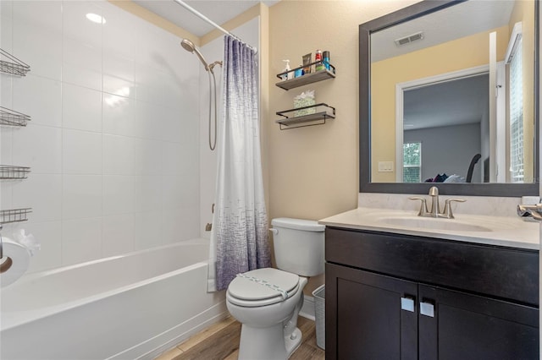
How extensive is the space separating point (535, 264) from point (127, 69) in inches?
101

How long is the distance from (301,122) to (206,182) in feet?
3.83

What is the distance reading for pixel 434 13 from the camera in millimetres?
1397

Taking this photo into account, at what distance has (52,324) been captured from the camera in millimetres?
1124

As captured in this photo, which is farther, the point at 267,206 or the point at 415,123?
the point at 267,206

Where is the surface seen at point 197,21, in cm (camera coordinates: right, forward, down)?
(-66, 229, -144)

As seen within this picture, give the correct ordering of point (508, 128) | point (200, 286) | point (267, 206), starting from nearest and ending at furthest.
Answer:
point (508, 128), point (200, 286), point (267, 206)

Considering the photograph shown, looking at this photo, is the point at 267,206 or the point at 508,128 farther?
the point at 267,206

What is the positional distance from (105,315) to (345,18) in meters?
2.26

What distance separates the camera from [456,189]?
1322 millimetres

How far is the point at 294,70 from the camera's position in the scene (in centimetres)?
180

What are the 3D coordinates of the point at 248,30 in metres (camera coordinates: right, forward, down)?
(-0.19, 2.13, -1.27)

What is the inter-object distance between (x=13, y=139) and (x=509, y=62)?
272 centimetres

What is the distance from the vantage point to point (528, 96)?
1.17m

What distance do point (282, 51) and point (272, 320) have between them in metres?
1.90

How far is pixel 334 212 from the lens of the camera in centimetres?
177

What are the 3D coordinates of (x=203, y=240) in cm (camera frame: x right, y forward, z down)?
(-66, 247, 59)

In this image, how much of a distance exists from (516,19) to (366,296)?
4.89 feet

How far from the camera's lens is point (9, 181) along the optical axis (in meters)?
1.49

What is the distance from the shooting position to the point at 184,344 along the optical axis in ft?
5.19

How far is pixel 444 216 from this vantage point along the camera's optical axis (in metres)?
1.26

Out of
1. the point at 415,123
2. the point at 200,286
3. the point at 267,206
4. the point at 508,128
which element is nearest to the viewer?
the point at 508,128

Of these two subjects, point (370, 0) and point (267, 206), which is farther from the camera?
point (267, 206)
